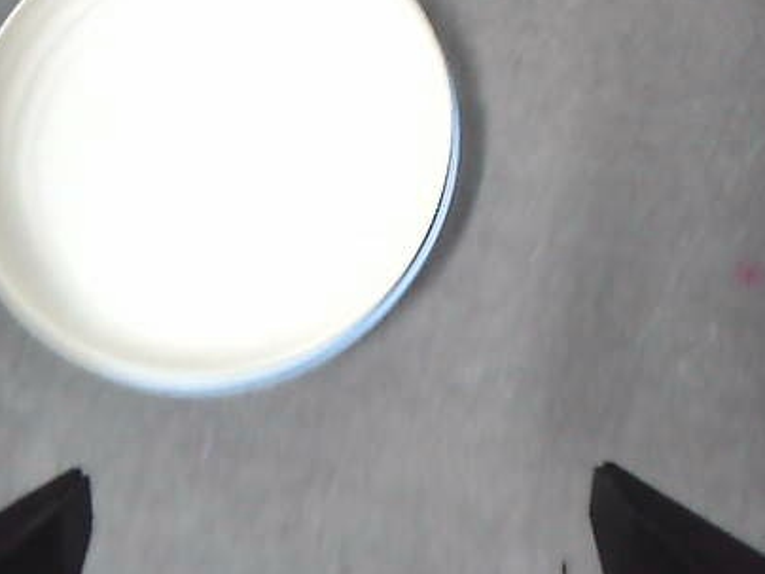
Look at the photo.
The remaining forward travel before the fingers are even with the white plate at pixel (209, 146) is 0.27 metres.
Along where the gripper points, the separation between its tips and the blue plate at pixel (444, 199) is 0.22 metres.
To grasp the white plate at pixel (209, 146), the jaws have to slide left.
